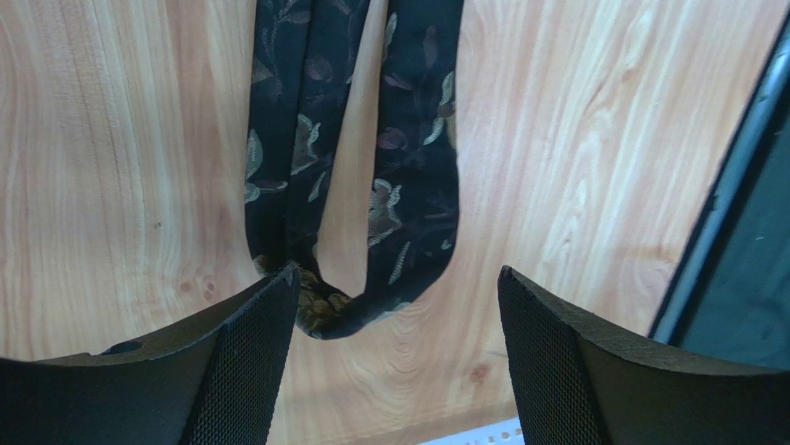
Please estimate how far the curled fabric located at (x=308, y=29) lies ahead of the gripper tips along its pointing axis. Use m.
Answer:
0.075m
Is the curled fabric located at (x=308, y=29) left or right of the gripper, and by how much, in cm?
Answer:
left 3.5cm
